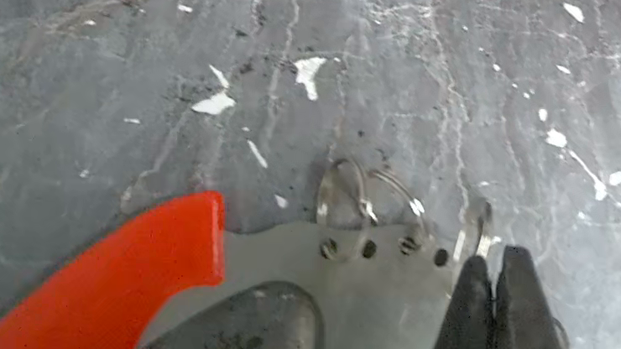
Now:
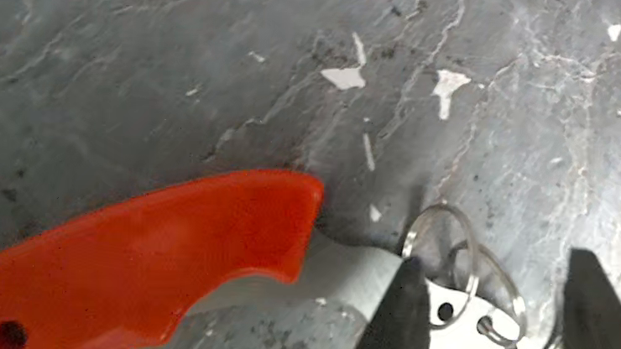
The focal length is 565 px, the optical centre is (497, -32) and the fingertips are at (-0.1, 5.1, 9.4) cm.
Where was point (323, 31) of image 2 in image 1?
[183, 75]
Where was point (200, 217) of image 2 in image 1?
[115, 267]
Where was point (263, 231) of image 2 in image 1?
[177, 254]
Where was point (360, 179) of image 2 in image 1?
[257, 178]
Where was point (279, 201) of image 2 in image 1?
[184, 224]
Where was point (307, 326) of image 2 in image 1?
[254, 321]
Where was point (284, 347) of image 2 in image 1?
[240, 348]
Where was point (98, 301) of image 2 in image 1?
out of view
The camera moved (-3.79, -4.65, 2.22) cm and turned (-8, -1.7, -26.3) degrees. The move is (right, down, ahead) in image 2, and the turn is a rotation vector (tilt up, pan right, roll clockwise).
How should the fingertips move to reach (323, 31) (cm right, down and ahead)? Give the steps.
Same point in image 1: (183, 75)
Lens distortion: small
Corrected for the turn = (183, 75) rotated by (8, 1.7, 26.3) degrees = (207, -147)
Shift in y = -147 − 31 = -178 px
Pixels from centre = -147 − (-32) = -115 px
Depth = (focal length × move down − pixels from centre × move ahead) / shift = (565 × (-4.65) − (-115) × 2.22) / (-178) = (-2627.25 − (-255.3)) / (-178) = -2371.95 / (-178) = 13.3 cm
Right of the camera = (x − centre x) × depth / focal length = (323 − 497) × 13.3 / 565 = -4.1 cm
Down from the camera = (y − centre y) × depth / focal length = (31 − (-32)) × 13.3 / 565 = 1.5 cm
Offset = (right, down, depth) − fingertips = (-4.1, 1.5, 13.3) − (-0.1, 5.1, 9.4) = (-4.0, -3.6, 3.9) cm
Would the fingertips close on that exact spot? no
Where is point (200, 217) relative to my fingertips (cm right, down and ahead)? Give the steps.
Same point in image 1: (115, 267)
Lens distortion: small
Corrected for the turn = (115, 267) rotated by (8, 1.7, 26.3) degrees = (83, -10)
Shift in y = -10 − 217 = -227 px
Pixels from centre = -10 − (-32) = 22 px
Depth = (focal length × move down − pixels from centre × move ahead) / shift = (565 × (-4.65) − 22 × 2.22) / (-227) = (-2627.25 − 48.84) / (-227) = -2676.09 / (-227) = 11.8 cm
Right of the camera ≈ -6.2 cm
Down from the camera ≈ 4.9 cm
Offset = (right, down, depth) − fingertips = (-6.2, 4.9, 11.8) − (-0.1, 5.1, 9.4) = (-6.1, -0.2, 2.4) cm
Would the fingertips close on that exact spot? no
